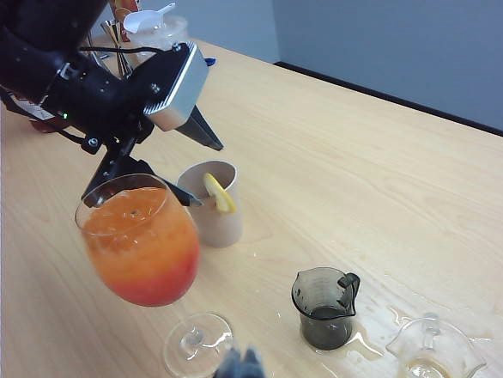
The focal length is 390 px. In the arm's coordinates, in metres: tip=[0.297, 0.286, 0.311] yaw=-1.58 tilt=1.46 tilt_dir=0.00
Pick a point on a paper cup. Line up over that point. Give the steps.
Paper cup: pixel (216, 230)
Spot straight below the gripper: below the picture
Error right in the picture: about -0.099 m
Error up in the picture: about 0.304 m
Picture right, in the arm's axes = (cos(yaw), sin(yaw)) = (cos(-1.58), sin(-1.58)) = (-0.009, -1.000)
Picture up, in the arm's axes = (-sin(yaw), cos(yaw)) = (1.000, -0.009)
Move = error right * picture right + error up * picture up = -0.099 * (-0.009, -1.000) + 0.304 * (1.000, -0.009) = (0.305, 0.096) m
New position = tip + move = (0.297, 0.286) + (0.305, 0.096) = (0.602, 0.382) m
Distance to move = sqrt(0.305^2 + 0.096^2) = 0.320 m
Lined up already (within 0.02 m)? 0.320 >= 0.02, so no
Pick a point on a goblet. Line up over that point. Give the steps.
Goblet: pixel (148, 249)
Spot straight below the gripper: below the picture
Error right in the picture: about -0.094 m
Error up in the picture: about 0.137 m
Picture right, in the arm's axes = (cos(yaw), sin(yaw)) = (cos(-1.58), sin(-1.58)) = (-0.009, -1.000)
Picture up, in the arm's axes = (-sin(yaw), cos(yaw)) = (1.000, -0.009)
Move = error right * picture right + error up * picture up = -0.094 * (-0.009, -1.000) + 0.137 * (1.000, -0.009) = (0.138, 0.093) m
New position = tip + move = (0.297, 0.286) + (0.138, 0.093) = (0.435, 0.379) m
Distance to move = sqrt(0.138^2 + 0.093^2) = 0.166 m
Lined up already (within 0.02 m)? 0.166 >= 0.02, so no
